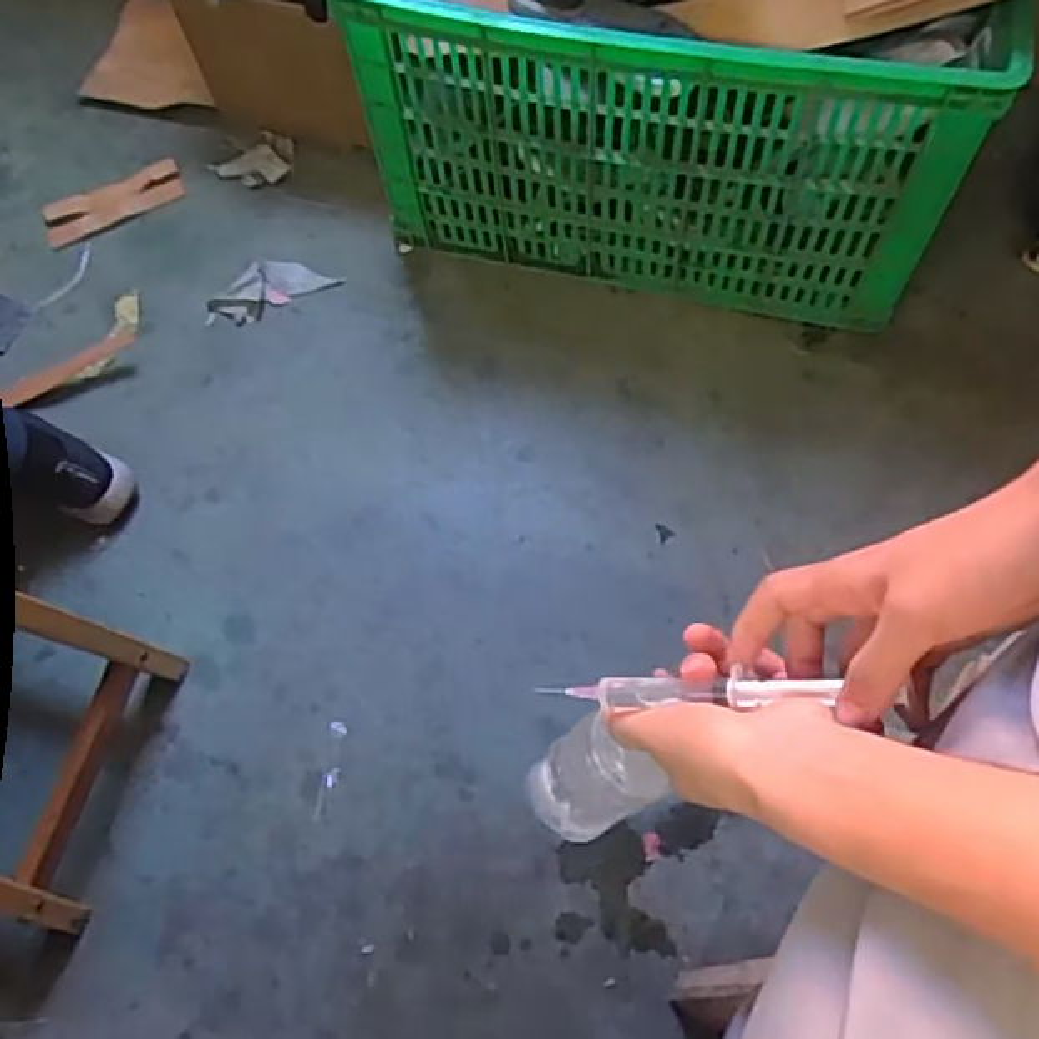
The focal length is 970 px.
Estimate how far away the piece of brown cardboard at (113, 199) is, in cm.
135.5
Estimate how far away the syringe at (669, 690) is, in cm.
50.8
